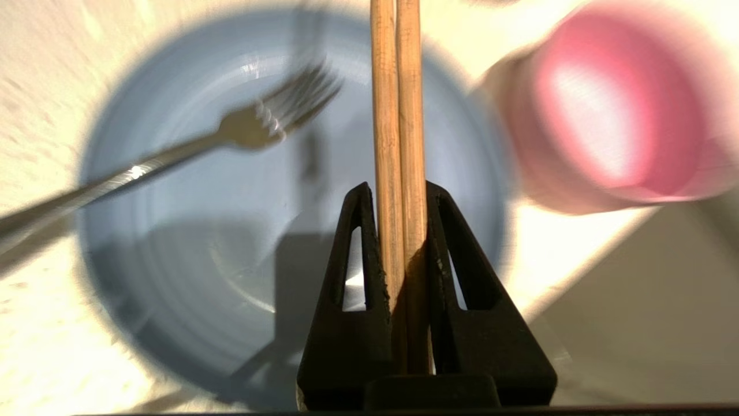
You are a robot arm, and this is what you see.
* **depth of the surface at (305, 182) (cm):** 18.7
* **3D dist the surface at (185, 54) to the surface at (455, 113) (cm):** 13.6
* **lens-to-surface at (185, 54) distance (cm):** 17.7
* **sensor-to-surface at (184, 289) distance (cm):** 16.3
